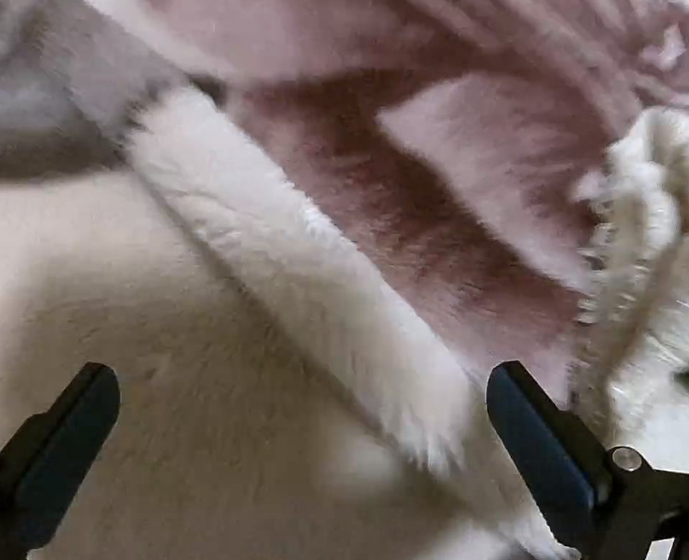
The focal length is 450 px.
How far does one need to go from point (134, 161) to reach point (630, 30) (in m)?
0.281

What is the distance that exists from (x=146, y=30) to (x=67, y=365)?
119 millimetres

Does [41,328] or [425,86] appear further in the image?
[425,86]

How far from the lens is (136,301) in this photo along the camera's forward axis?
11.3cm

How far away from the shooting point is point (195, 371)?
0.372 ft

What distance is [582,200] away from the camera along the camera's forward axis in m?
0.154

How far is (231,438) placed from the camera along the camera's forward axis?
4.43 inches

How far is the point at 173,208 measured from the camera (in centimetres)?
11.9

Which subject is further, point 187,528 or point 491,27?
point 491,27

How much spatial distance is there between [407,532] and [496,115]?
146 millimetres

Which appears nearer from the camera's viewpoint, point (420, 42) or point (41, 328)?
point (41, 328)

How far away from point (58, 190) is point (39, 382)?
5.7 centimetres

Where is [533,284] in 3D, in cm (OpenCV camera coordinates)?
(6.3, 0.3, 13.9)

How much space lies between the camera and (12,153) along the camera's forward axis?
11.0 cm

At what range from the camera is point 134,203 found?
118 mm

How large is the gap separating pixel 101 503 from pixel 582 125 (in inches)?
8.87

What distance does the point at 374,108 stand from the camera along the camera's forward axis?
5.54 inches

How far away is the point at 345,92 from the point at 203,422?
4.42 inches

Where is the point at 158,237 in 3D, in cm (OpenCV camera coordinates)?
(-5.2, -1.1, 11.8)

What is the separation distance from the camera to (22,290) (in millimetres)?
105

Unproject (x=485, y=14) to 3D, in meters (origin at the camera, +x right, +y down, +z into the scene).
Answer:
(0.067, -0.117, 0.168)
